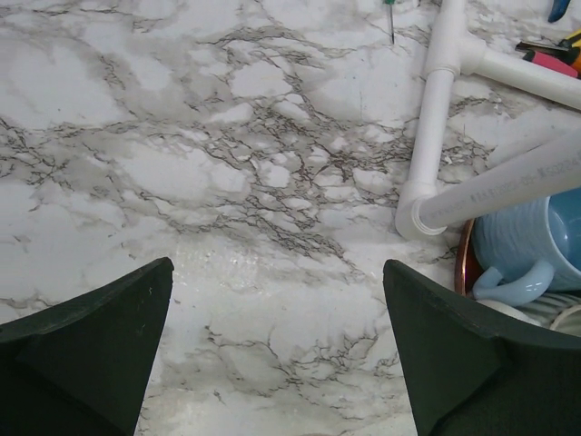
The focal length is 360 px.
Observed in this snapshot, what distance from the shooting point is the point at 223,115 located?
335 mm

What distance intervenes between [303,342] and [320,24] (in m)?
0.315

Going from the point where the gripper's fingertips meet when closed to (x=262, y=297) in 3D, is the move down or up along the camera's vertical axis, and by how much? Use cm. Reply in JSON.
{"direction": "down", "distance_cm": 4.6}

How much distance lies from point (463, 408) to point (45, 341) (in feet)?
0.303

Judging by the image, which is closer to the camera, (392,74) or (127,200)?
(127,200)

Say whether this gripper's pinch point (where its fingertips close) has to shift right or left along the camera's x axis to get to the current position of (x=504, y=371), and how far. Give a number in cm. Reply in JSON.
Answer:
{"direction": "right", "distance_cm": 4.5}

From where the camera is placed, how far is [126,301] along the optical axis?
108 millimetres

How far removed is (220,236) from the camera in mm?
314

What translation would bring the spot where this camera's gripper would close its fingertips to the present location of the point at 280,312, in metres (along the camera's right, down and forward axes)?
(-0.004, 0.059, 0.158)

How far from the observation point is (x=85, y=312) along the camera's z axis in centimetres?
8.8

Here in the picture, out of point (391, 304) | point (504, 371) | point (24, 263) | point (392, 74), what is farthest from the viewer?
point (392, 74)

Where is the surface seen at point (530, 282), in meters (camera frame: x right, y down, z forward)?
(0.173, 0.043, 0.256)

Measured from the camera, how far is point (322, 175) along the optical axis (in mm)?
336

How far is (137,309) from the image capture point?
116mm

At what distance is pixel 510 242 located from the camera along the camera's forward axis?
284mm

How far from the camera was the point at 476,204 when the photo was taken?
218 millimetres

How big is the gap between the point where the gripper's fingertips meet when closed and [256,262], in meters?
0.167

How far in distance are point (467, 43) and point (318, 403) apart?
1.190ft

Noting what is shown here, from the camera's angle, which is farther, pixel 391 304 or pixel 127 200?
pixel 127 200

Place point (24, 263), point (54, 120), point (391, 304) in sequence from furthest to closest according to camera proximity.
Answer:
point (54, 120) → point (24, 263) → point (391, 304)

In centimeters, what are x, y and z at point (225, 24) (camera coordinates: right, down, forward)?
(-6.8, -19.8, 35.4)

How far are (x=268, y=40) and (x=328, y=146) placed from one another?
0.413ft

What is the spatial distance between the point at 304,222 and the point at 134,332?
0.731 ft

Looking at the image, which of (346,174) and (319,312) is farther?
(346,174)

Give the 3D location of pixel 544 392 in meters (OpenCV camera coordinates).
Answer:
(0.040, 0.027, 0.056)

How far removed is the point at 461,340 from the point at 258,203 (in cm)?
25.6

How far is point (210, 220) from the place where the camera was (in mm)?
315
